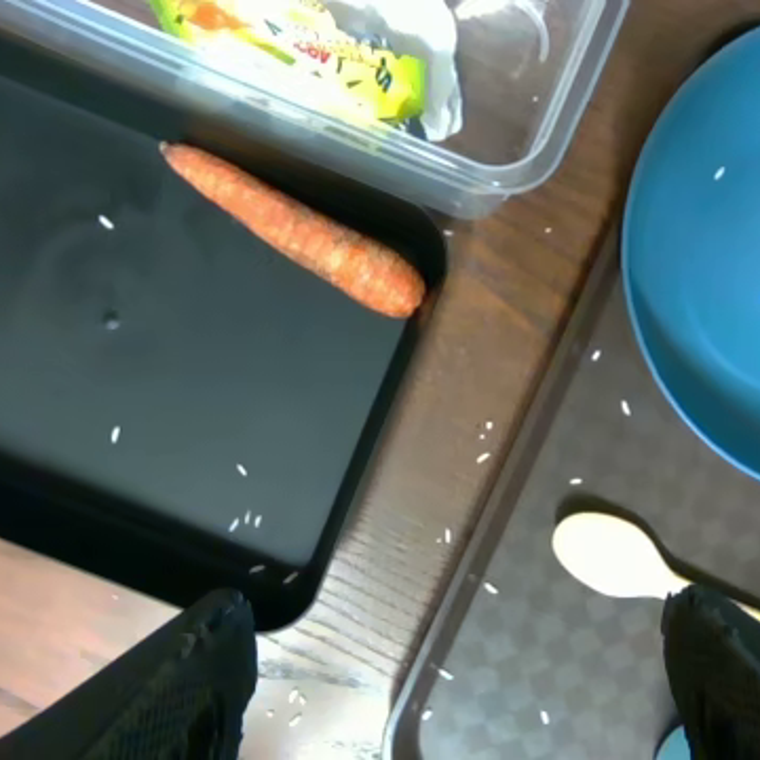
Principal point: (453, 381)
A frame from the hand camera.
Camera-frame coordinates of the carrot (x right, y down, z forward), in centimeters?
(-6.9, -6.5, 29.2)
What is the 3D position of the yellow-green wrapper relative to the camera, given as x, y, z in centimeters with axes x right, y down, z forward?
(-5.7, -13.0, 25.5)
